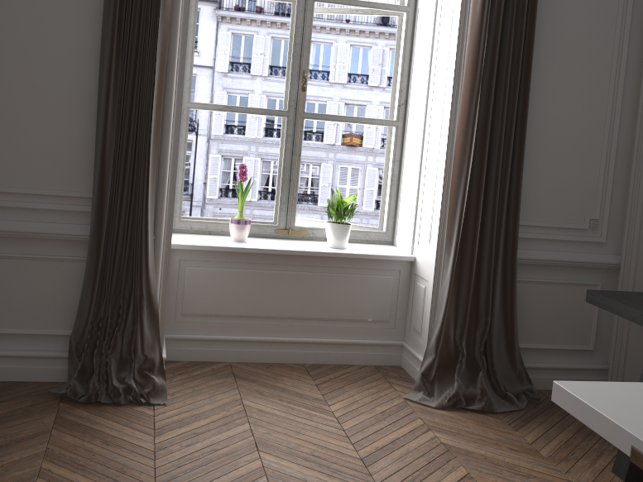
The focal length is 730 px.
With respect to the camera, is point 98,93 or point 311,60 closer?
point 98,93

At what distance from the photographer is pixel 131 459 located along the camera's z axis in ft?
10.1

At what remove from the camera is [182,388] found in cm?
388

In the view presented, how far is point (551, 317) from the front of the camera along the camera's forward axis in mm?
4420

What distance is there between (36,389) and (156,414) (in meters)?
0.65

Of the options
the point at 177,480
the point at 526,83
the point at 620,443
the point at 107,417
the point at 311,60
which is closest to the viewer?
the point at 620,443

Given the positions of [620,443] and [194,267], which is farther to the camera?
[194,267]

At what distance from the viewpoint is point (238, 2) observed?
7103 millimetres

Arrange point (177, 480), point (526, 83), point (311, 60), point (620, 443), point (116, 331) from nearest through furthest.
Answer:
point (620, 443), point (177, 480), point (116, 331), point (526, 83), point (311, 60)

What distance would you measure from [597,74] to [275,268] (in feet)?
7.16

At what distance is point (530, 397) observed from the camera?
420 centimetres

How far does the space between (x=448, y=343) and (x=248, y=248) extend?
48.7 inches

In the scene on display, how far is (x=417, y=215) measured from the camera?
14.7 ft

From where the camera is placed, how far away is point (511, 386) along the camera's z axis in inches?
166

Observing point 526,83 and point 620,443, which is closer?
point 620,443

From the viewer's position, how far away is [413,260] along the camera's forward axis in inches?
177

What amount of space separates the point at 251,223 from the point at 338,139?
3138 millimetres

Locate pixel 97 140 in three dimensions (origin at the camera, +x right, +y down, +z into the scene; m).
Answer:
(-1.13, -0.50, 3.60)

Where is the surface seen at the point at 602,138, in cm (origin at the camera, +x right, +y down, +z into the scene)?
(164, -60, 431)

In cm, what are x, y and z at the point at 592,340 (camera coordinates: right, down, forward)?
(161, 58, 450)

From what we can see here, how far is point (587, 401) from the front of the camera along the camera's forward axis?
206cm

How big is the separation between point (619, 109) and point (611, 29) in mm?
467

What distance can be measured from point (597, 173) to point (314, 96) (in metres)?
3.67
